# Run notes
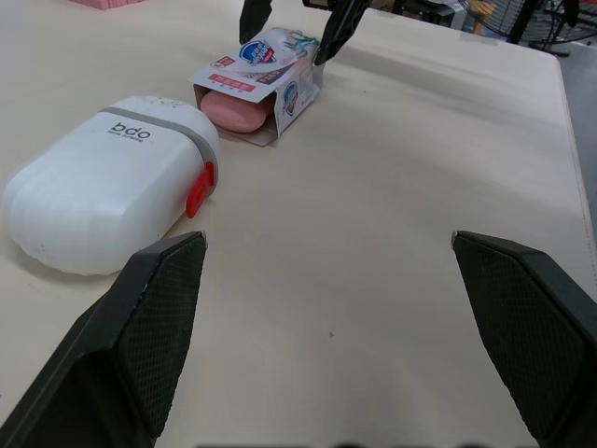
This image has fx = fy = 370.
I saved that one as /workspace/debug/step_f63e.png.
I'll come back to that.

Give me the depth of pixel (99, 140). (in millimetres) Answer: 166 mm
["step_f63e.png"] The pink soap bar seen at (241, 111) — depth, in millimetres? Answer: 245 mm
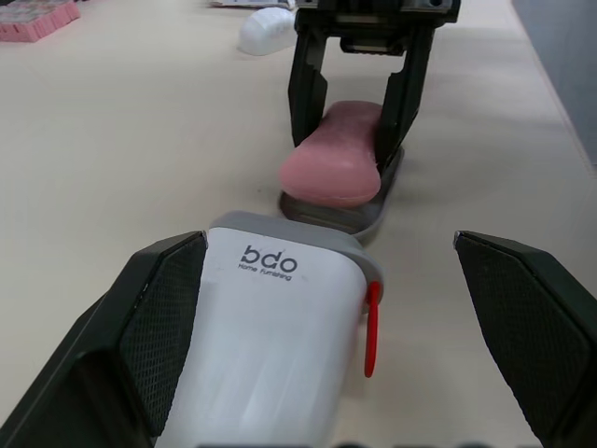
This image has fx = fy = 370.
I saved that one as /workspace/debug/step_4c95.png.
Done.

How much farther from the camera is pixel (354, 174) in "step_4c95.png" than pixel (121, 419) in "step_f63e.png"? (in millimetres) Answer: 99 mm
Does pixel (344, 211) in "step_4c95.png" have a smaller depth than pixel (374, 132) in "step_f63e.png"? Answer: Yep
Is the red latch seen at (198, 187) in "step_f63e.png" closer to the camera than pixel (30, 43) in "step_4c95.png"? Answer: Yep
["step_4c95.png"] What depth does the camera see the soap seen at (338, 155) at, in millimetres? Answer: 164 mm
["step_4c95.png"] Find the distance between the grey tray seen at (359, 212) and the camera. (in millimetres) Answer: 180 mm
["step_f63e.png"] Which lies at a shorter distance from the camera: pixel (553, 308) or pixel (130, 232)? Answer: Pixel (553, 308)
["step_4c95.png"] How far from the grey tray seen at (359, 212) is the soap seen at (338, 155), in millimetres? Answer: 32 mm
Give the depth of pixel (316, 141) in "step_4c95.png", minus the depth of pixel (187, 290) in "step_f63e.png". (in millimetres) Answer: 89 mm
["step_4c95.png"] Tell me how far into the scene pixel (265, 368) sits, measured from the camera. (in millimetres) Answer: 100 mm
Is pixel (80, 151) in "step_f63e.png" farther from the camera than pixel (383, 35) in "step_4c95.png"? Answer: Nope
